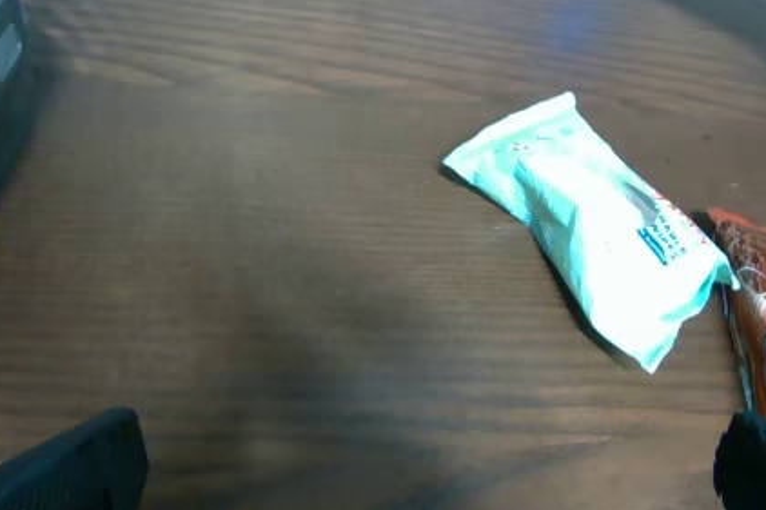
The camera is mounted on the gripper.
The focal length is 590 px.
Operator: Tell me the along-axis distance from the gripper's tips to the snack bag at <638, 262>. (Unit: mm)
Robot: Around 130 mm to go.
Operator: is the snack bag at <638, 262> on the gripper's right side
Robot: Yep
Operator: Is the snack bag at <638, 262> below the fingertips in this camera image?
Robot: Nope.
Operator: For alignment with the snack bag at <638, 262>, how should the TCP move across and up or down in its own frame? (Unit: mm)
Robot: You'd move 83 mm to the right and 38 mm down.
